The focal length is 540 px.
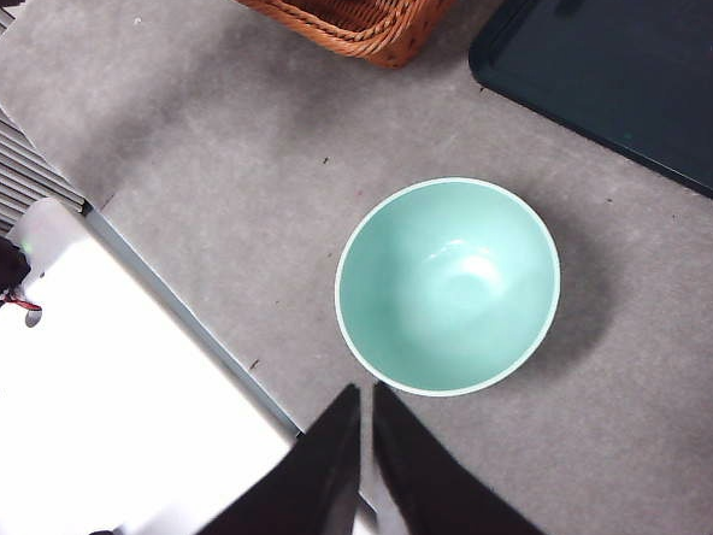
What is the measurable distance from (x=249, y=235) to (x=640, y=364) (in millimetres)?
273

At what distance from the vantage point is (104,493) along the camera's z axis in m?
0.382

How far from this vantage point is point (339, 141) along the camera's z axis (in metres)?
0.409

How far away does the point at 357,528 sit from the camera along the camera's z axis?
0.314 metres

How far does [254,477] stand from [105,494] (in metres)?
0.119

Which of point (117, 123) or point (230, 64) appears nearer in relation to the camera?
point (230, 64)

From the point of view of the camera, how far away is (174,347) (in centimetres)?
40.4

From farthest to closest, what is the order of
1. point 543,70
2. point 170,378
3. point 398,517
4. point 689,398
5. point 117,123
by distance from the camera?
point 117,123 → point 170,378 → point 543,70 → point 689,398 → point 398,517

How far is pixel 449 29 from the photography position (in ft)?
1.322

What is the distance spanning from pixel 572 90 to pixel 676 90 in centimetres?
5.8

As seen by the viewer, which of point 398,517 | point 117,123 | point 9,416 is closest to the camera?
point 398,517

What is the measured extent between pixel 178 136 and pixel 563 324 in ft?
1.154

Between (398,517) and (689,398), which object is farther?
(689,398)

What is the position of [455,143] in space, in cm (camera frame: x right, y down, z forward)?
(6.8, -8.4, 37.1)

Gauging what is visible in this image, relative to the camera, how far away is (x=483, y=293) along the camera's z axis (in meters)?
0.325

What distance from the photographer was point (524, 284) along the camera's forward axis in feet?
0.988

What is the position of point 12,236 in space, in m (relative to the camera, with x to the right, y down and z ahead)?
(-0.323, -0.029, 0.518)

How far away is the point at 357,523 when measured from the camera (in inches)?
12.38

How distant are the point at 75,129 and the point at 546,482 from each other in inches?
20.15

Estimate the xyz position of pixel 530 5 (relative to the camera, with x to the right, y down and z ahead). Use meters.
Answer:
(0.121, -0.182, 0.378)

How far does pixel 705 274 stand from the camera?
28.8cm

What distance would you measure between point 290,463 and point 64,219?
485 mm

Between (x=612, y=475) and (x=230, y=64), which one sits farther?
(x=230, y=64)
